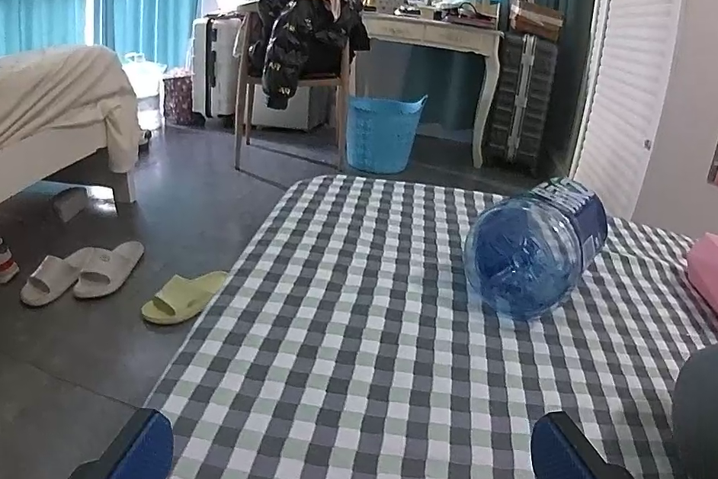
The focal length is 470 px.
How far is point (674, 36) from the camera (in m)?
0.866
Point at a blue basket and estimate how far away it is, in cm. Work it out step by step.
Position in the image: (383, 129)
Edge pixels: (347, 135), (415, 135)
Apparent span = 415 − 347 = 68 px
True span ≈ 29.4 cm
Distance = focal length × true span / apparent span = 470 × 29.4 / 68 = 203.2 cm
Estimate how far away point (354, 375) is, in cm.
21.6
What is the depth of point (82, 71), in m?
1.142
